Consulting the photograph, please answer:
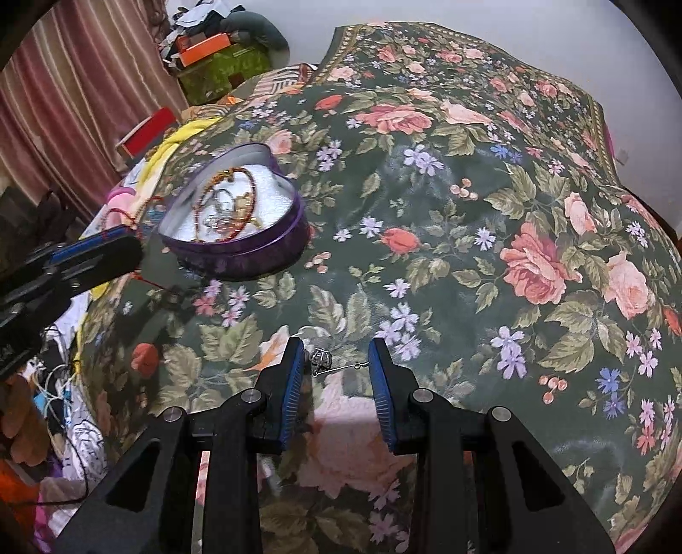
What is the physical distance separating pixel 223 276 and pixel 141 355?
0.261ft

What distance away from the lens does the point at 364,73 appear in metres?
0.406

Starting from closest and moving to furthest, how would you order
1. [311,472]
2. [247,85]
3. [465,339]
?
[311,472], [465,339], [247,85]

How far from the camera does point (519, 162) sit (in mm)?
146

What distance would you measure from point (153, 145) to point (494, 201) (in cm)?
123.1

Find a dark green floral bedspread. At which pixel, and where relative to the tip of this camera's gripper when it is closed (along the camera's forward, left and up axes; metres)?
[489, 213], offset (0.017, -0.102, 0.081)

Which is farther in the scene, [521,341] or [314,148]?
[314,148]

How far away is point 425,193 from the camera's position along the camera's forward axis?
0.160m

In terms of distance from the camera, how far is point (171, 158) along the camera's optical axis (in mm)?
271

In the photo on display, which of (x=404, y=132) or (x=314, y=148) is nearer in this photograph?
(x=404, y=132)

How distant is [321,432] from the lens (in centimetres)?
11.0

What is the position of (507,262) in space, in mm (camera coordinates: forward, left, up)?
(137, -108, 12)

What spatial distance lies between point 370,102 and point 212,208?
0.171 meters

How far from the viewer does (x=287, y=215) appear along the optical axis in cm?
13.8

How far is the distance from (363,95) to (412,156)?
10.9cm

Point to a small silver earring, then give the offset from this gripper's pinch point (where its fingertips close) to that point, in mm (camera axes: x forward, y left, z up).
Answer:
(322,360), offset (-2, 6, -3)

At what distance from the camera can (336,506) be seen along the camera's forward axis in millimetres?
88

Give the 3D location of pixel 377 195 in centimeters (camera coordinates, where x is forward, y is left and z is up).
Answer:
(17.0, -3.0, 5.9)

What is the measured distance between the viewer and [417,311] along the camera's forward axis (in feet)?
0.438
